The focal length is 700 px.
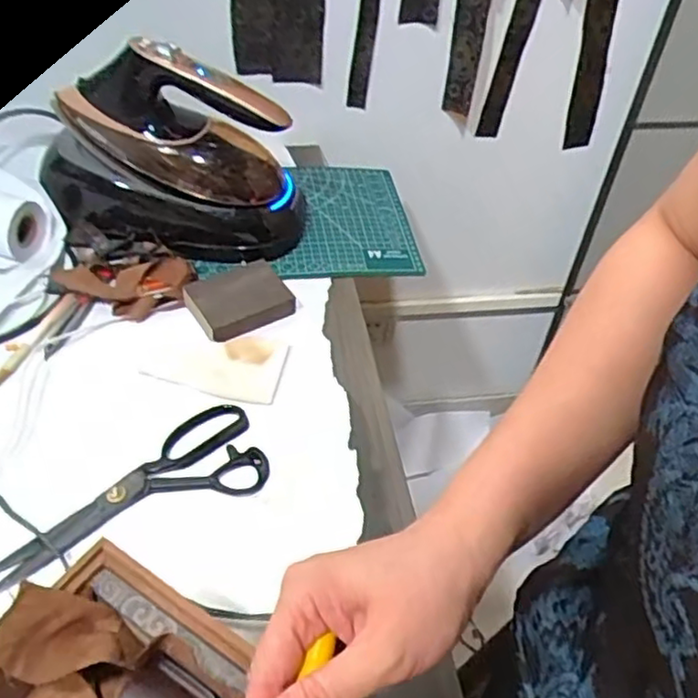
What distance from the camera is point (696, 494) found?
0.205 m

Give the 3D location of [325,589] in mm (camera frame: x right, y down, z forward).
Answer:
(-10, 105, 304)

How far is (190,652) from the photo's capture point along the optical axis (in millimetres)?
394

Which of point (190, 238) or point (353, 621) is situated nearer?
point (353, 621)

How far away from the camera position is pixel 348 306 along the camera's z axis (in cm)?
84.9

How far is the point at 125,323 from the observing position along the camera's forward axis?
76.6 cm

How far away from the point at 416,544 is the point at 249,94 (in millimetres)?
658

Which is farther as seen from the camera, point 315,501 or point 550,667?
point 315,501

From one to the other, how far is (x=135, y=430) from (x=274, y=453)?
0.177 m

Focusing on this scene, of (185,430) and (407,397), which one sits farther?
(407,397)

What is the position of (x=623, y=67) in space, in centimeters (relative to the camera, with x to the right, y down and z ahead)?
(41.8, -42.9, 106.3)

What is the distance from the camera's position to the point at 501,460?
340mm

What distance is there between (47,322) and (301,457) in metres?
0.342

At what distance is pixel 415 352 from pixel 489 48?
720mm

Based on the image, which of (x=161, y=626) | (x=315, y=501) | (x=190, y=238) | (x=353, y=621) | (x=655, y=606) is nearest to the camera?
(x=655, y=606)

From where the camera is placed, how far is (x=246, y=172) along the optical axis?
0.889 metres

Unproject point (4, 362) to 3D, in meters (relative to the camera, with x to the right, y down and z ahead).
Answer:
(-0.351, 0.013, 0.711)

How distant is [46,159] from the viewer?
2.725 feet

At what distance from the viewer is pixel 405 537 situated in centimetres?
32.7

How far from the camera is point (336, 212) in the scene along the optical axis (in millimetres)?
1017

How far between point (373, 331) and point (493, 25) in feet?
2.211

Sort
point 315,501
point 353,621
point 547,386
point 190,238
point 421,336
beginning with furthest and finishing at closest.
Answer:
1. point 421,336
2. point 190,238
3. point 315,501
4. point 547,386
5. point 353,621

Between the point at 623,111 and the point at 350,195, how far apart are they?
475 millimetres
